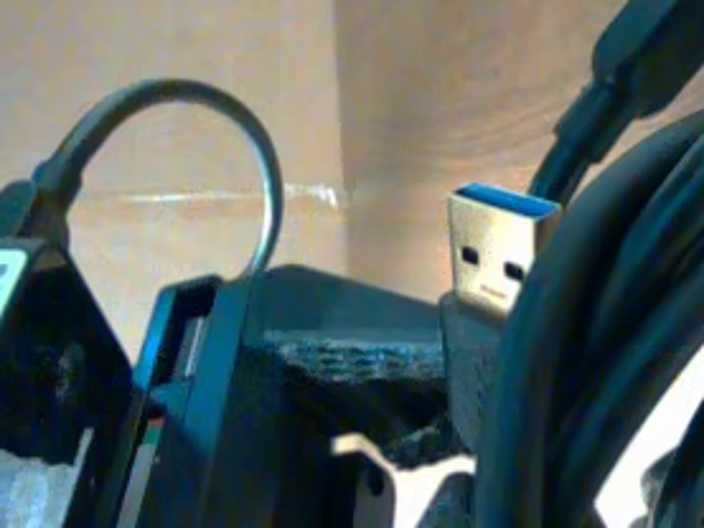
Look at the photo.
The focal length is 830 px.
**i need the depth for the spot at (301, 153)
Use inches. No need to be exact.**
Approx. 37 inches.

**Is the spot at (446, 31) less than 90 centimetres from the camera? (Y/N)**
Y.

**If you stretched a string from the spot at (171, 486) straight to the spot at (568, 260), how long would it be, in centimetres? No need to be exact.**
Approx. 10 centimetres.

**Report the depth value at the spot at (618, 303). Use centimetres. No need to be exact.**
Approx. 9 centimetres.

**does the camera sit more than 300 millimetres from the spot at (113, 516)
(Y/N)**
N.

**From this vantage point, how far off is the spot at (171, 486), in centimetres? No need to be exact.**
Approx. 16 centimetres.

